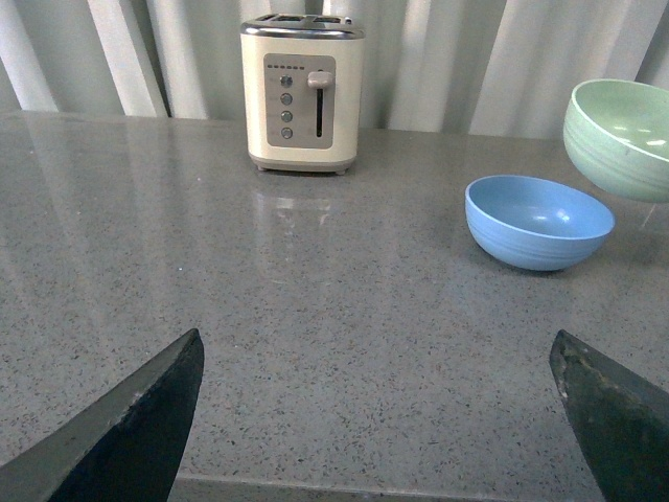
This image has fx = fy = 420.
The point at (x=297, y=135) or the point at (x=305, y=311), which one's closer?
point at (x=305, y=311)
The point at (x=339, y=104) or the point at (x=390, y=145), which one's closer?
point at (x=339, y=104)
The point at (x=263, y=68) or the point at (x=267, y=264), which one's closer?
point at (x=267, y=264)
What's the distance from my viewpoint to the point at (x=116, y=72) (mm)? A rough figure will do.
749
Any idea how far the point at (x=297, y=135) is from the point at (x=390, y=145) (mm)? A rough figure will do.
243
